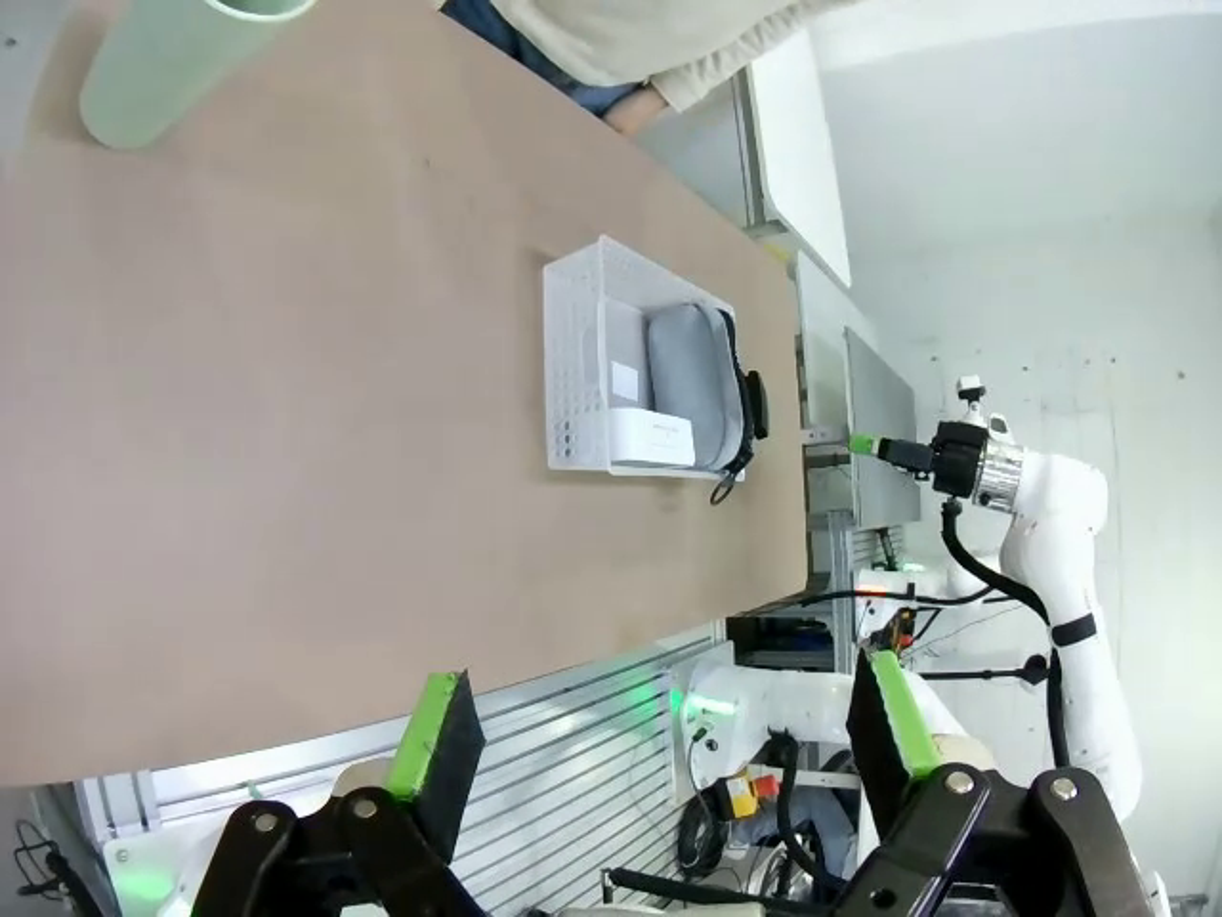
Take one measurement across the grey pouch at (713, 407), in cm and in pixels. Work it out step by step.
Actual span ≈ 20.0 cm
Edges: (668, 307), (741, 469)
Span in the image = sqrt((741 - 668)^2 + (469 - 307)^2) = 178 px
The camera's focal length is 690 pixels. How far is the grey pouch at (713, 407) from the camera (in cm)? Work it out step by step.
Depth = focal length * actual span / span in the image = 690 * 20.0 / 178 = 77.5 cm
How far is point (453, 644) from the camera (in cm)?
51.6
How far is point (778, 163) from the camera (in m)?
1.319
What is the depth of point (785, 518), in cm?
111.9
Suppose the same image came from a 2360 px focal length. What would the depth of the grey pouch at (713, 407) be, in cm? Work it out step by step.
Depth = focal length * actual span / span in the image = 2360 * 20.0 / 178 = 265.2 cm
